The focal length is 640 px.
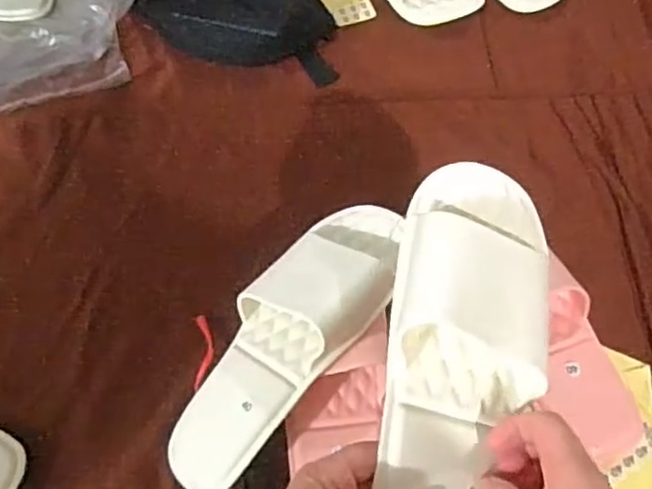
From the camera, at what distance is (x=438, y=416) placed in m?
0.405

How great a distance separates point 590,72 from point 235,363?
51.4 centimetres

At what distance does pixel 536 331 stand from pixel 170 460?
317 mm

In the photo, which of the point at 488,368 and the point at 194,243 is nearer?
the point at 488,368

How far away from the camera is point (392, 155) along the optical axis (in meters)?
0.693

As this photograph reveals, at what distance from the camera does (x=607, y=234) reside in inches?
25.09

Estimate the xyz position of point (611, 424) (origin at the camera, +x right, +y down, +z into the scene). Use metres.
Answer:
(0.238, 0.149, 0.544)

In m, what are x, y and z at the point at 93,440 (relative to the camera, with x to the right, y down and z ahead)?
(-0.199, 0.166, 0.564)

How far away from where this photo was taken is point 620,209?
0.648 metres

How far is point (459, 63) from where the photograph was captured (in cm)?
72.9

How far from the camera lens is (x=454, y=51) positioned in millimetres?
736

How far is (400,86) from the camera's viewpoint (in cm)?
71.4

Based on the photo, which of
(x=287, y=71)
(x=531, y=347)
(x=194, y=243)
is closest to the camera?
(x=531, y=347)

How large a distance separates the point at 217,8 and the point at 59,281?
35.0 centimetres

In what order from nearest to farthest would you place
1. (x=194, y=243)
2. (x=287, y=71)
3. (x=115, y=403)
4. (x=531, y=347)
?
(x=531, y=347), (x=115, y=403), (x=194, y=243), (x=287, y=71)

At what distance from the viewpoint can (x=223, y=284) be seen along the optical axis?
61.9cm

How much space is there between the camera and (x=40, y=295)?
0.621m

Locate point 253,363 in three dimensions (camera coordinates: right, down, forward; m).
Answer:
(-0.060, 0.098, 0.544)

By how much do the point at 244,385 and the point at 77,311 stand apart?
0.195m

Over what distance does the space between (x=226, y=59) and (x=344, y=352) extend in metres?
0.378

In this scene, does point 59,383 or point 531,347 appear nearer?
point 531,347

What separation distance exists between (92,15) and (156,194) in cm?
22.6

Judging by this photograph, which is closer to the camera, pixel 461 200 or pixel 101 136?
pixel 461 200
